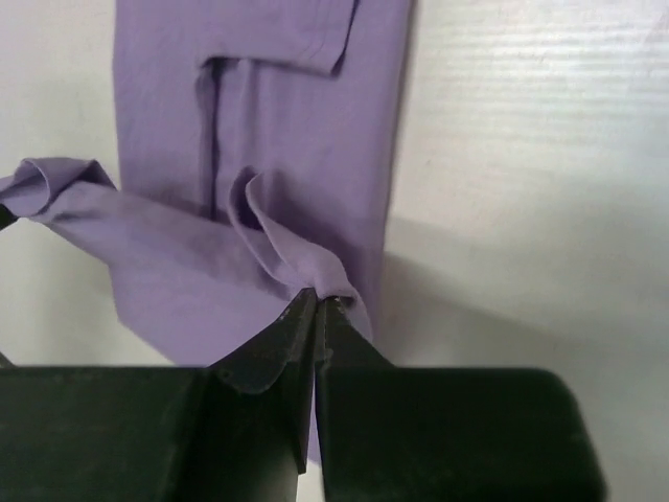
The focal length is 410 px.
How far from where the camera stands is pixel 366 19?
187 millimetres

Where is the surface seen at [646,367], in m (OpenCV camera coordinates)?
(0.120, 0.042, 0.155)

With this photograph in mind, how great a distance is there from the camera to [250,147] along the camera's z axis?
24.3cm

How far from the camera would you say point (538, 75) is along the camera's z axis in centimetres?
15.7

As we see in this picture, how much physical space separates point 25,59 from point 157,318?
306 millimetres

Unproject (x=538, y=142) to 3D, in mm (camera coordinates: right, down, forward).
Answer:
(81, -45, 161)

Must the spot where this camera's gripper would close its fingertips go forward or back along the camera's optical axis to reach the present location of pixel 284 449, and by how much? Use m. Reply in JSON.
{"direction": "back", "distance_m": 0.075}

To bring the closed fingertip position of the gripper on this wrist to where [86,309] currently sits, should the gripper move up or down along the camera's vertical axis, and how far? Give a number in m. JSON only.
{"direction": "down", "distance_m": 0.039}

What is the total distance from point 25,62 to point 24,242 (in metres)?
0.217

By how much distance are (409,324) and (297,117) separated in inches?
4.97

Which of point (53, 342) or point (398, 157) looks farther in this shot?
point (53, 342)

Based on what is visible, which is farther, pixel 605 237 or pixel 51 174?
pixel 51 174

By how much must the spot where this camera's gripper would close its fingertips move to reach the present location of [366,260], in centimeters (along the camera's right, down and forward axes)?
(2.3, -1.5, 6.5)

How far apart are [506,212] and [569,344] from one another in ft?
0.200

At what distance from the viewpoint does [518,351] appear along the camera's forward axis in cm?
18.2

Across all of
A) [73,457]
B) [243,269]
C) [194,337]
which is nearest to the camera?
[73,457]

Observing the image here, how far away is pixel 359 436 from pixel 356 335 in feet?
0.226

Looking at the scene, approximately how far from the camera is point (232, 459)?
0.164 ft

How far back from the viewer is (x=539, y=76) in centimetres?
15.7

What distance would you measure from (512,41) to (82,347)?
1.670ft

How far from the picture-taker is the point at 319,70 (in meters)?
0.204

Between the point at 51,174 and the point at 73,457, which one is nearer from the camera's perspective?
the point at 73,457

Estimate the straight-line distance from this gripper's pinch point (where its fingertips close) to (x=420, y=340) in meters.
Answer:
0.083

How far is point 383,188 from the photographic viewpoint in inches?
7.97

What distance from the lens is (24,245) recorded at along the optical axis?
507 mm

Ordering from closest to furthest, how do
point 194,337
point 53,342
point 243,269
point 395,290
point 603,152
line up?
point 603,152 → point 395,290 → point 243,269 → point 194,337 → point 53,342

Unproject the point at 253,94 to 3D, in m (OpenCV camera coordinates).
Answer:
(-0.046, -0.092, 0.231)
